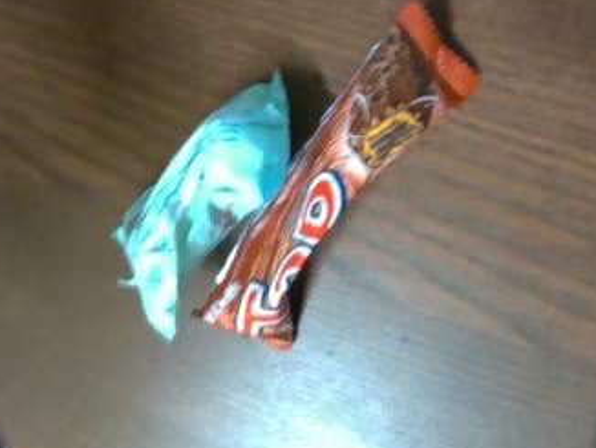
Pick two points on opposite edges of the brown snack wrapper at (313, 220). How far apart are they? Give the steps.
Real size ≈ 15.8 cm
Edges: (235, 330), (443, 42)
Apparent size = √((443 − 235)² + (330 − 42)²) = 355 px
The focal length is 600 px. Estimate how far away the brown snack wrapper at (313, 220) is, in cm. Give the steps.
Depth = focal length × real size / apparent size = 600 × 15.8 / 355 = 26.7 cm
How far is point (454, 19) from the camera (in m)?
0.263
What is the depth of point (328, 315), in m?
0.299
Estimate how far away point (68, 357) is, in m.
0.353
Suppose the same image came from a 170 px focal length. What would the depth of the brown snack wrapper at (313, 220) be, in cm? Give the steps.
Depth = focal length × real size / apparent size = 170 × 15.8 / 355 = 7.6 cm
